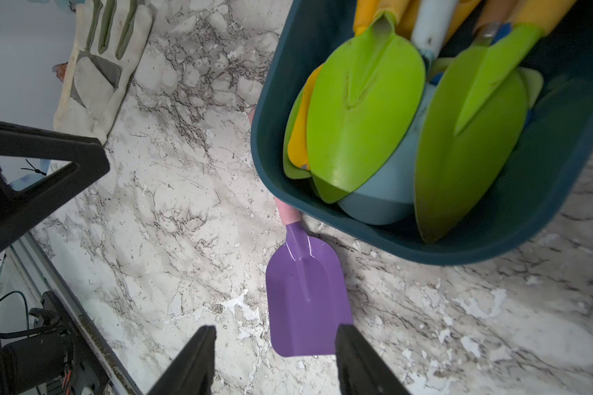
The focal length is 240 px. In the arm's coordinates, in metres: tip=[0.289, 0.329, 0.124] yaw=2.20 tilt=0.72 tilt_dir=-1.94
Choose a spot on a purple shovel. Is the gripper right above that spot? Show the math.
Purple shovel: pixel (308, 303)
Going straight down, the gripper lands at: (327, 290)
Error right in the image ≈ -0.017 m
Error up in the image ≈ -0.011 m
Image right, in the arm's axes = (cos(yaw), sin(yaw)) = (cos(2.20), sin(2.20)) = (-0.589, 0.808)
Image up, in the arm's axes = (-sin(yaw), cos(yaw)) = (-0.808, -0.589)
Move = error right · image right + error up · image up = -0.017 · (-0.589, 0.808) + (-0.011) · (-0.808, -0.589) = (0.019, -0.007) m
New position = tip + move = (0.289, 0.329) + (0.019, -0.007) = (0.308, 0.322) m
Length of the move = √(0.019² + (-0.007)²) = 0.02025 m
Lined up (within 0.02 m)? 0.02025 ≥ 0.02, so no
